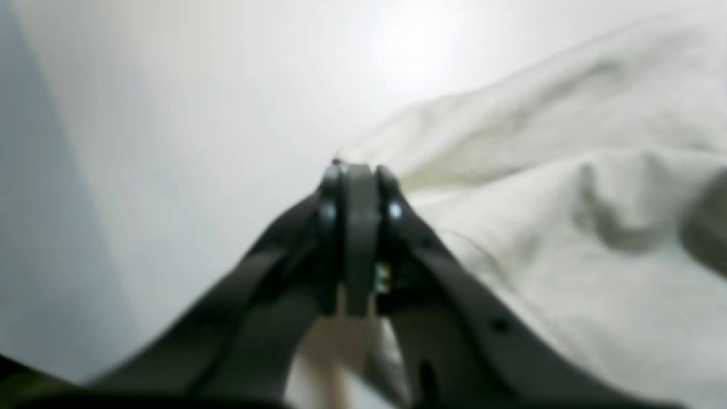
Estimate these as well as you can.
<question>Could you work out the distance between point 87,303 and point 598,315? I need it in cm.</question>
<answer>26.1 centimetres</answer>
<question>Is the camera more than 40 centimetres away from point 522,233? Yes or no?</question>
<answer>No</answer>
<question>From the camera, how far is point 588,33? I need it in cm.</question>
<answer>17.7 centimetres</answer>
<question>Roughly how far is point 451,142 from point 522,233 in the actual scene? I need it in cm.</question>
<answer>5.4 centimetres</answer>
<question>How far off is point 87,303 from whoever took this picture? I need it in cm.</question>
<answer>18.1 centimetres</answer>
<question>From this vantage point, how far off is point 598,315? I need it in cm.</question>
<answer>18.1 centimetres</answer>
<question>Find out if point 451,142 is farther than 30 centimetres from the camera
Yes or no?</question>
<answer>No</answer>
